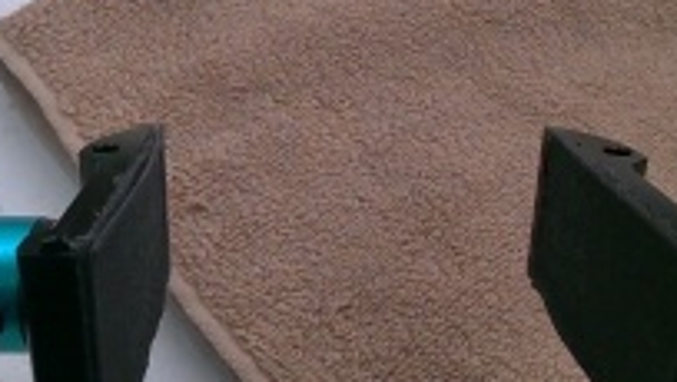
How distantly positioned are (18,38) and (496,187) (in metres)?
0.141

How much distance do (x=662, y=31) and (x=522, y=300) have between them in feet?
0.373

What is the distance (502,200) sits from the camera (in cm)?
19.8

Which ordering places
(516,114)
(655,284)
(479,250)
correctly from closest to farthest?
(655,284)
(479,250)
(516,114)

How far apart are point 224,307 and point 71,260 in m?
0.102

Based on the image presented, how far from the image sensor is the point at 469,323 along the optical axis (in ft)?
0.586

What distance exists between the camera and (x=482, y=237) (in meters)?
0.192

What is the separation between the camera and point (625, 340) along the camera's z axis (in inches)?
3.37

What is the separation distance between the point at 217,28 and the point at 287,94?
3.3 centimetres

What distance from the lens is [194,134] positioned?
19.6 cm

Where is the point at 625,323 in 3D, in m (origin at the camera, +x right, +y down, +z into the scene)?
(0.032, 0.015, 0.086)

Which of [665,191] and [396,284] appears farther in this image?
[665,191]

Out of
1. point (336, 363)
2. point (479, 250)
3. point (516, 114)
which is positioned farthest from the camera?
point (516, 114)

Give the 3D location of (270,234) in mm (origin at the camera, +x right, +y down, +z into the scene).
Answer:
(-18, 11, 185)

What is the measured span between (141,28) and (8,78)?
4.1 centimetres

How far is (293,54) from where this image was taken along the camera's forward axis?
21.5 centimetres

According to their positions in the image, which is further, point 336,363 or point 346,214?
point 346,214

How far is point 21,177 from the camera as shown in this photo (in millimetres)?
187

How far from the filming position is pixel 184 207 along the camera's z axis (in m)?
0.181

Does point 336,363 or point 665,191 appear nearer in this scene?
point 336,363

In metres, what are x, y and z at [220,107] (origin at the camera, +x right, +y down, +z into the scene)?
(-0.034, -0.024, 0.203)

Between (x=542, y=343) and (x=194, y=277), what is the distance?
84mm

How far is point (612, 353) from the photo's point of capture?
0.088 m
